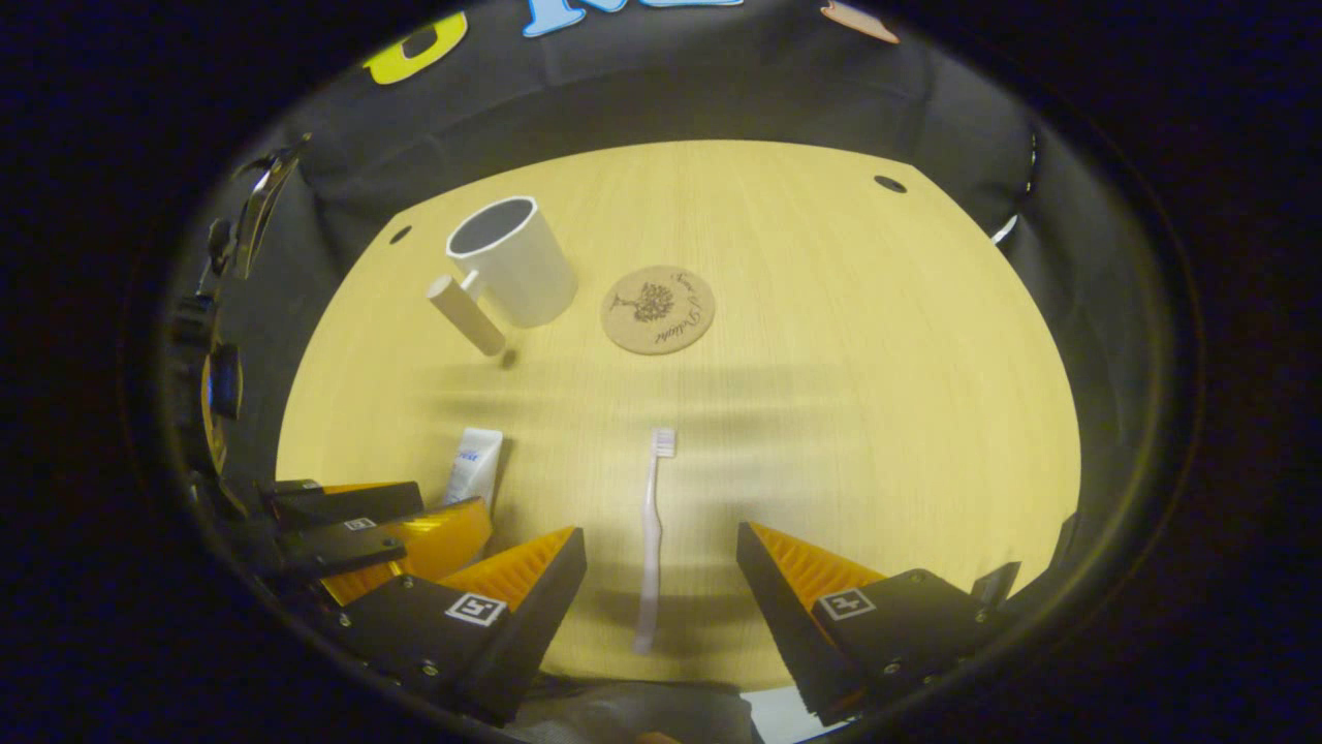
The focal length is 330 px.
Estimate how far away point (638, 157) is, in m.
0.410
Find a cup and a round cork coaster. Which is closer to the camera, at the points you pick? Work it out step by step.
Cup: pixel (502, 246), depth ≈ 18.7 cm
Round cork coaster: pixel (658, 306), depth ≈ 26.2 cm
Depths: 18.7 < 26.2
Closer: cup
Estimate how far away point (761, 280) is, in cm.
26.7
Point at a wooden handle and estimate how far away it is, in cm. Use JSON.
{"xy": [447, 296], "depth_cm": 16.4}
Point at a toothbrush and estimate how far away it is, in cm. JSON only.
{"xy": [663, 435], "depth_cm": 21.5}
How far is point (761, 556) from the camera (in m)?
0.121
